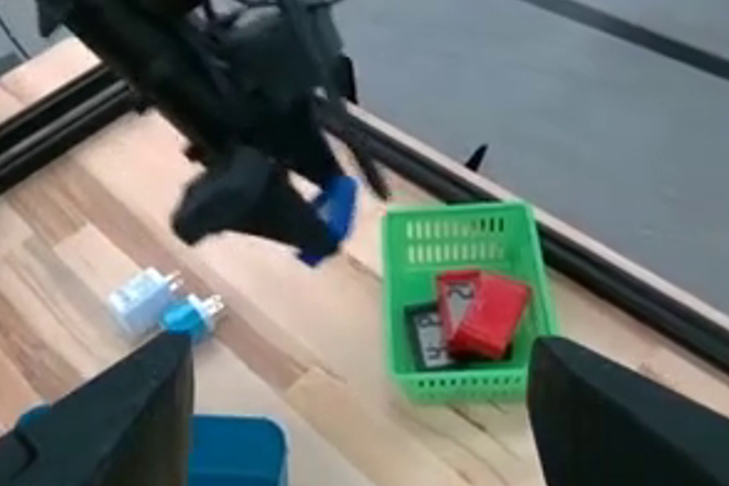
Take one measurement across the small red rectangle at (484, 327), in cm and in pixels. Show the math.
True size ≈ 6.1 cm
Endpoints: (472, 356), (507, 279)
Size in the image = √((507 - 472)² + (356 - 279)²) = 85 px
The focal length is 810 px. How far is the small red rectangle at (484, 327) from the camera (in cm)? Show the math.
Distance from the camera = focal length × true size / size in the image = 810 × 6.1 / 85 = 58.1 cm
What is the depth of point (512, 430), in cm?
55.6
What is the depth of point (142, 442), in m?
0.080
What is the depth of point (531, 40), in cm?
229.5
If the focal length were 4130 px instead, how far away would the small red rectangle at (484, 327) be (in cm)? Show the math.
Distance from the camera = focal length × true size / size in the image = 4130 × 6.1 / 85 = 296.4 cm
